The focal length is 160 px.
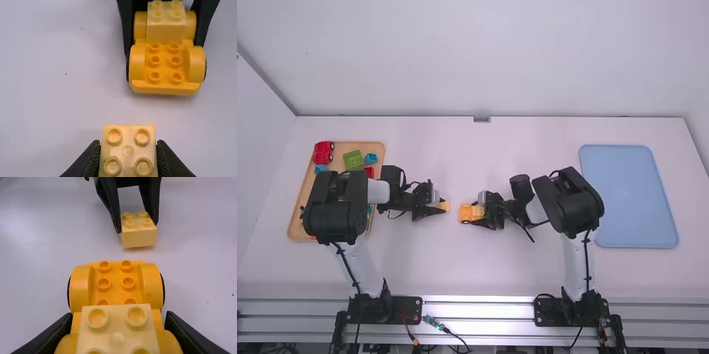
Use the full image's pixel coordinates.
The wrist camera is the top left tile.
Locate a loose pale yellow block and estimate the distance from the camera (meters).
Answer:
(127, 156), 0.089 meters

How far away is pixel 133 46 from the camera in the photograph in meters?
0.132

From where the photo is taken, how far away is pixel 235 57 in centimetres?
15.8

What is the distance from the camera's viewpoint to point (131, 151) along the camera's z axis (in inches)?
3.54

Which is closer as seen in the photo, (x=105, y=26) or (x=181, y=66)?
(x=181, y=66)

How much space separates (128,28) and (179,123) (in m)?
0.094

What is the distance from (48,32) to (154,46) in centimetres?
13.8

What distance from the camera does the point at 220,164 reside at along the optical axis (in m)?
0.106

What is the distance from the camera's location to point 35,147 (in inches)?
4.85

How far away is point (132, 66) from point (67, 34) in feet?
0.374

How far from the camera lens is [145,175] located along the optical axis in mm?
80

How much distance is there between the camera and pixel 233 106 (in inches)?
5.06

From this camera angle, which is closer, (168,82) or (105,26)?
(168,82)

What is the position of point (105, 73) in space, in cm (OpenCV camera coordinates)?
(-1.3, -1.5, 15.9)

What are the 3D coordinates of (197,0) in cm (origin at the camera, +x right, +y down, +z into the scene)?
(6.8, -7.6, 13.5)

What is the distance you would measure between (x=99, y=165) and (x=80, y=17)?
0.191 meters

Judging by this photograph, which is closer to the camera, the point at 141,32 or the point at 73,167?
the point at 73,167

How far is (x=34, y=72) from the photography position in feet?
0.544
